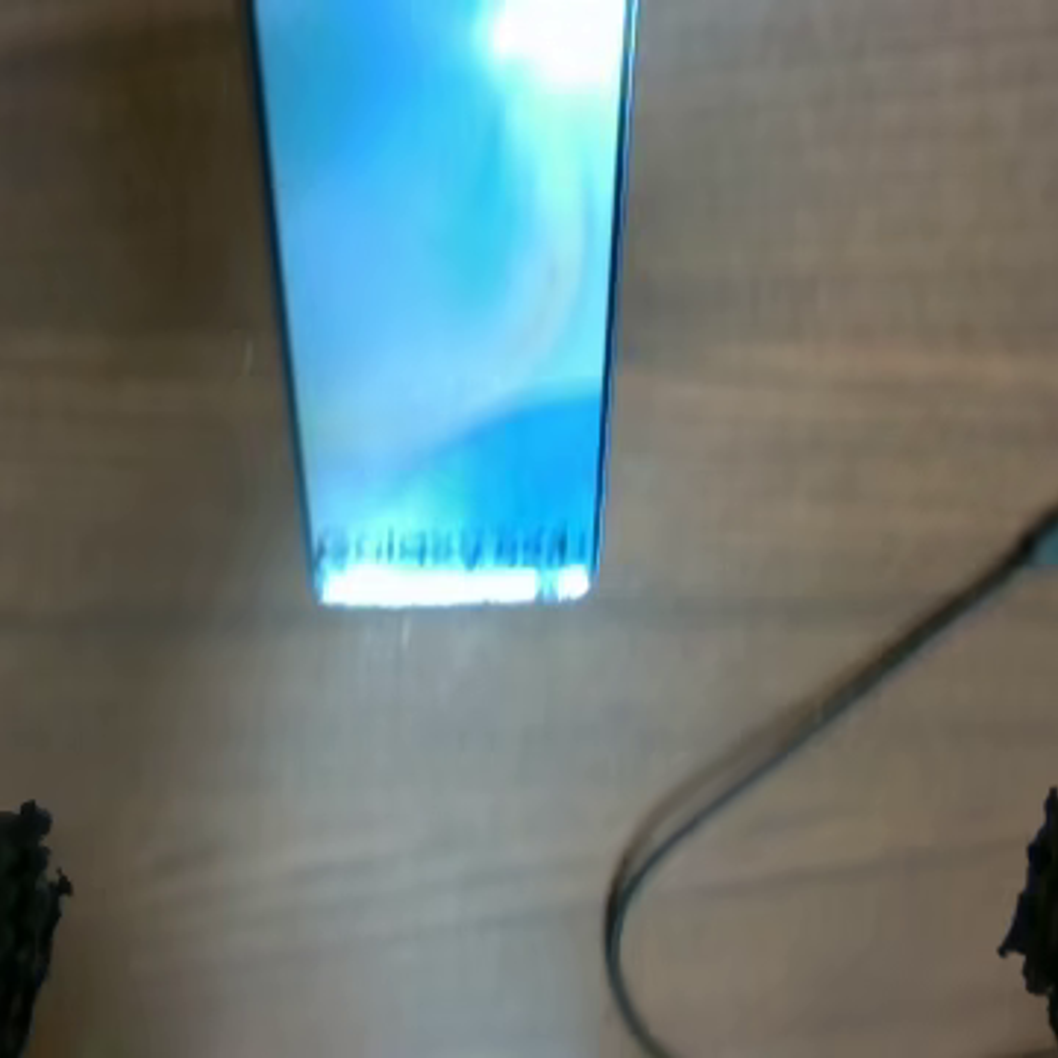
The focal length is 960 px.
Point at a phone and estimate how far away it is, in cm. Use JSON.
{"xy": [442, 104], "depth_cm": 19.0}
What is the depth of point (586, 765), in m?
0.296
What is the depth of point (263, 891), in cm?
31.3
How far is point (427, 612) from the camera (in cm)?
26.2
